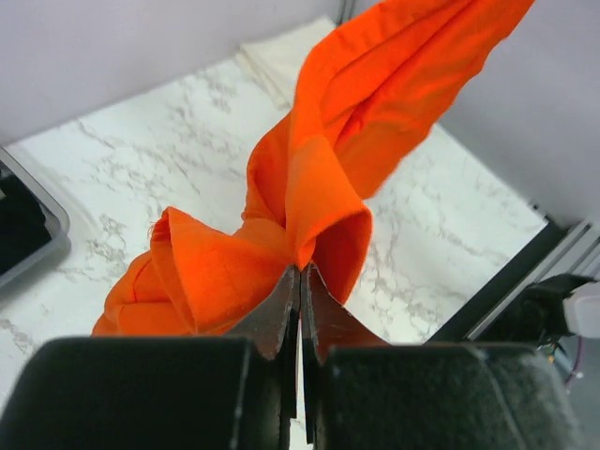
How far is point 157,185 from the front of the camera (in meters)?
0.646

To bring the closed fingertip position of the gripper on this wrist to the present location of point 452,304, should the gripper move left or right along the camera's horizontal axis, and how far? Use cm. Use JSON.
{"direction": "right", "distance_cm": 24.8}

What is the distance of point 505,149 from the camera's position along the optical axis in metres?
0.781

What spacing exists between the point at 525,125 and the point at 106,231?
0.803 m

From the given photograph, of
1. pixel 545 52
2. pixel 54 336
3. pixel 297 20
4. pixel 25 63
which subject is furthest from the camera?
pixel 297 20

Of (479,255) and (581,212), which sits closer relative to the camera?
(479,255)

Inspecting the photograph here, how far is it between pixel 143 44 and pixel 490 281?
75.9 centimetres

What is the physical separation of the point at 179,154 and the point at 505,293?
63.9 cm

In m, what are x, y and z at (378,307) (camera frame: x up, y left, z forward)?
(-0.132, -0.118, 0.593)

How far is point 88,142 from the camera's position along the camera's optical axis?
668 millimetres

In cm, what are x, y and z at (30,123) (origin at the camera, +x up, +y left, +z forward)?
(18.3, 48.8, 64.4)

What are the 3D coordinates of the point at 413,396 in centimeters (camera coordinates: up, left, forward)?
(-1.4, -0.9, 3.1)

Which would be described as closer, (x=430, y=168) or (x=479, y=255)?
(x=479, y=255)

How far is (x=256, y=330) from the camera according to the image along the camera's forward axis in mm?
82

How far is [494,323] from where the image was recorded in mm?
598

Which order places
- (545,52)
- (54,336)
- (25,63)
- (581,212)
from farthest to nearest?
(581,212) > (545,52) > (25,63) > (54,336)

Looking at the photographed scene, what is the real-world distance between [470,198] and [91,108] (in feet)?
2.478

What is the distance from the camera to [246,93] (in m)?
0.775

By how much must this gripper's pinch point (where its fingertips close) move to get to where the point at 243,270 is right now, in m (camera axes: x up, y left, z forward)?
(-0.001, 0.026, 0.014)

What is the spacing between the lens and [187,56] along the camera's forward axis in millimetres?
748

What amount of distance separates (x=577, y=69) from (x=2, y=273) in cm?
95.3

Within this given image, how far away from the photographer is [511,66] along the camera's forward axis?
69.1 centimetres

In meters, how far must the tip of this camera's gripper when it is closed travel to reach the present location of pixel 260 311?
0.056

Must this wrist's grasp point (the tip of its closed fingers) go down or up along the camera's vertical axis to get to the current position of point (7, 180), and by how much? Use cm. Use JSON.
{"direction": "up", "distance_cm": 8.7}

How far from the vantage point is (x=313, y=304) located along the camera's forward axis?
0.328 feet

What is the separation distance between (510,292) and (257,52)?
0.703 m
